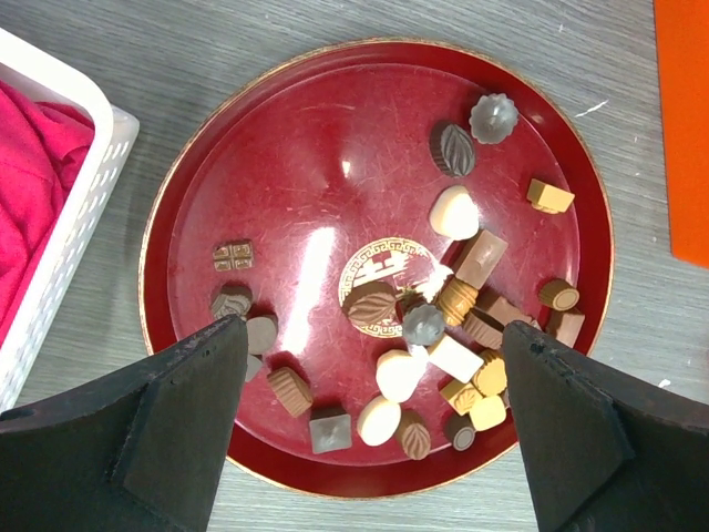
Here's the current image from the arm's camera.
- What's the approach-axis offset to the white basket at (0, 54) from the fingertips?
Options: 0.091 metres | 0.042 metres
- 0.091 metres
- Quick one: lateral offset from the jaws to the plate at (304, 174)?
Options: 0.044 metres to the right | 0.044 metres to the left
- 0.044 metres to the left
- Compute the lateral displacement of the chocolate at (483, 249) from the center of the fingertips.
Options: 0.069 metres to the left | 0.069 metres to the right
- 0.069 metres to the right
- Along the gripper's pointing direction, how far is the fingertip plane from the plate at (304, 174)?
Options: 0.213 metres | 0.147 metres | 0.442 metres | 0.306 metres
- 0.147 metres
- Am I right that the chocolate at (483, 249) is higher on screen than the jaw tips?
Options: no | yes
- yes
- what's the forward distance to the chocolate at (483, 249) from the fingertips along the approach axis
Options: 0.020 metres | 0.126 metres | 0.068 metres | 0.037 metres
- 0.126 metres
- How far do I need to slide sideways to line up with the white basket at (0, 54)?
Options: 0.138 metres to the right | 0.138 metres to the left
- 0.138 metres to the left
